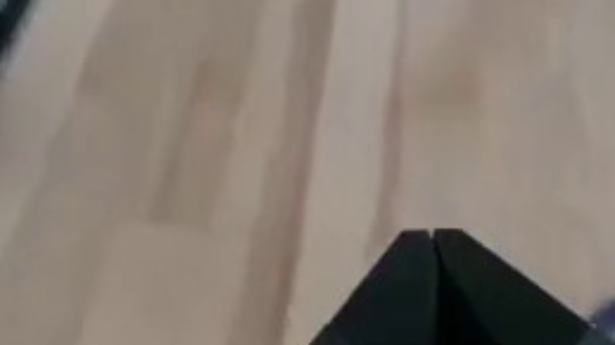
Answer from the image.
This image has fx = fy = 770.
### How far from the camera would you say pixel 174,322 is? Reply in plain English.
Pixel 174,322 sits about 363 mm away.

### How far does pixel 528,67 lie from the point of view of this shot? Reply in plain English.
It's roughly 477 mm from the lens.

### I wonder if pixel 233,286 is further away from the camera than pixel 205,110. Reply YES or NO.
NO.

### Pixel 350,227 further away than pixel 459,255? Reply YES or NO.
YES.

### How far into the scene is pixel 321,165, counting from the camera? Reply in plain English.
Depth: 422 mm.

### Quick check: how far is pixel 174,322 from pixel 233,286? Reply in plain English.
Roughly 32 mm in a straight line.

### Between pixel 321,165 and pixel 350,227, how far is it? Reply in plain English.
Estimated: 41 mm.

